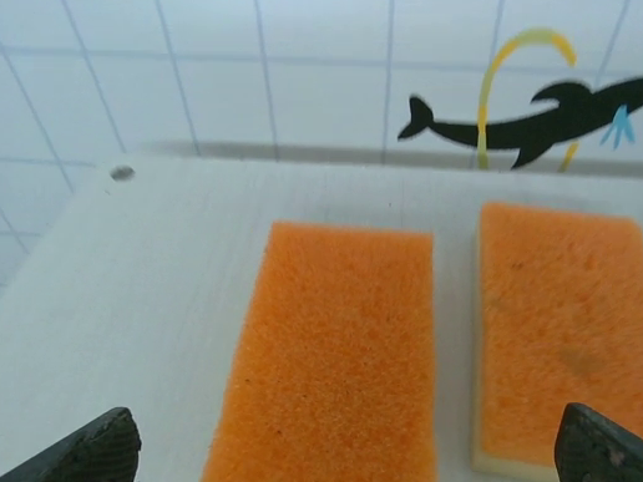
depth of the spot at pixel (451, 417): 6 in
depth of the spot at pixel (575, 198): 10 in
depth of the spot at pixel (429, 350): 6 in
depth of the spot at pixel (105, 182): 10 in
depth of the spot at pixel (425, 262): 8 in
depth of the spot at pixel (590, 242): 8 in
